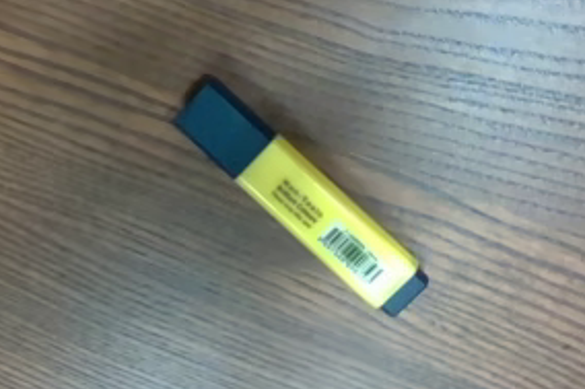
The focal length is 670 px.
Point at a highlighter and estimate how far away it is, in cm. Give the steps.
Location: (349, 241)
Edge pixels: (189, 96), (411, 299)
Size in pixels = sqrt((411 - 189)^2 + (299 - 96)^2) = 301 px
Real size ≈ 11.5 cm
Distance = focal length * real size / size in pixels = 670 * 11.5 / 301 = 25.6 cm
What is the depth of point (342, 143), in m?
0.26
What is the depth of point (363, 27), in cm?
25.8
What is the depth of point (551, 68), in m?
0.25
